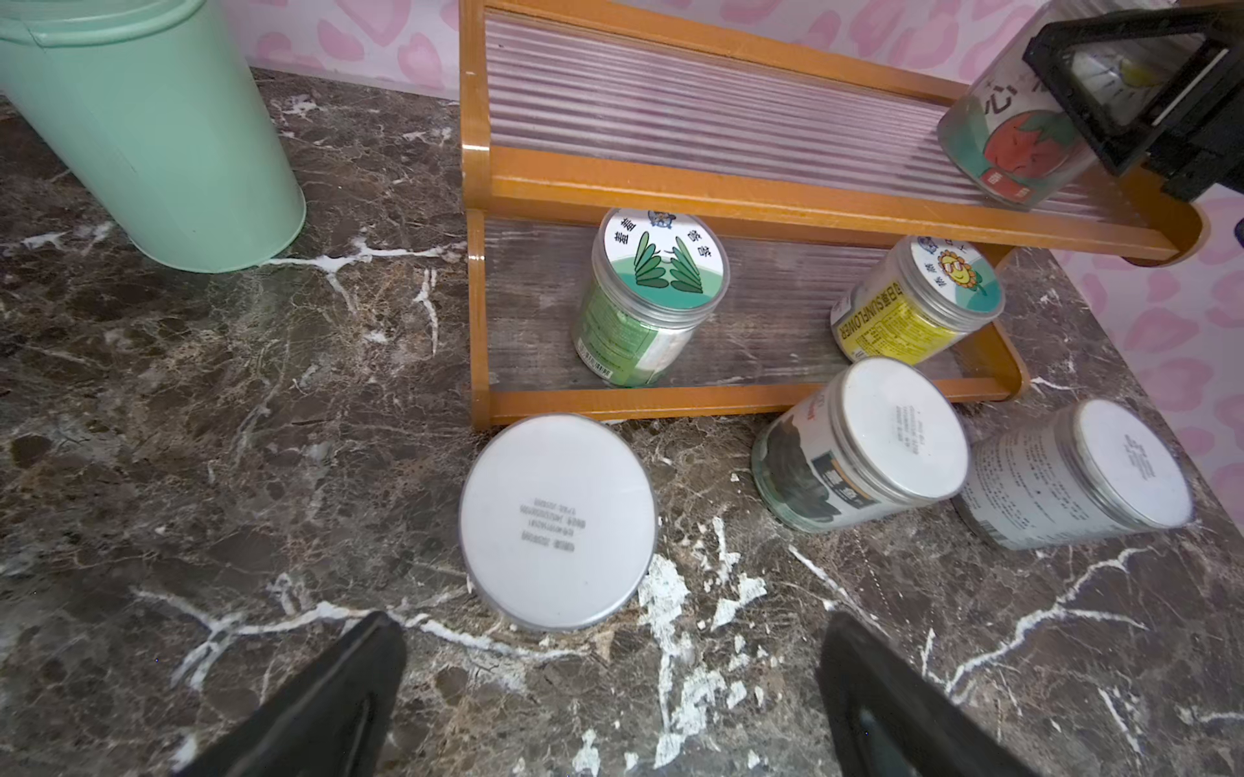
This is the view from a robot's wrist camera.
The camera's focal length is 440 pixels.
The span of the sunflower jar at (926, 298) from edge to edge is 79 millimeters.
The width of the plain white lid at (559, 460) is 82 millimeters.
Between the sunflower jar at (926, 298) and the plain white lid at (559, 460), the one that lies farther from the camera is the sunflower jar.
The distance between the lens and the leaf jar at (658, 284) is 245 millimeters.
